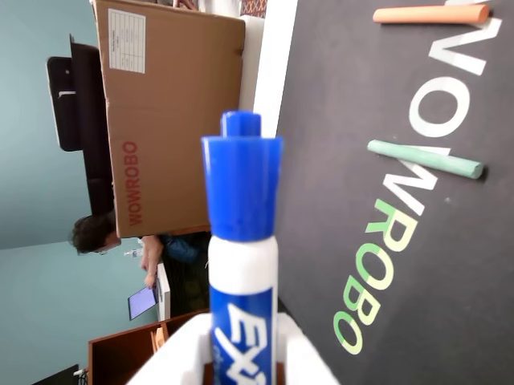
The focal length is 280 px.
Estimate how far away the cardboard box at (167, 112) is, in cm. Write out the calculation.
True span ≈ 21.3 cm
Edges: (108, 119), (236, 105)
Span in the image = √((236 - 108)² + (119 - 105)²) = 129 px
Depth = focal length × true span / span in the image = 280 × 21.3 / 129 = 46.2 cm
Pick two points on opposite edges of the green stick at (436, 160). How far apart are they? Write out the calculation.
True span ≈ 8.0 cm
Edges: (368, 146), (482, 171)
Span in the image = √((482 - 368)² + (171 - 146)²) = 117 px
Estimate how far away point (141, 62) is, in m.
0.42
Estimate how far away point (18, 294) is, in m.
2.06
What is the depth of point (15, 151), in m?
2.20
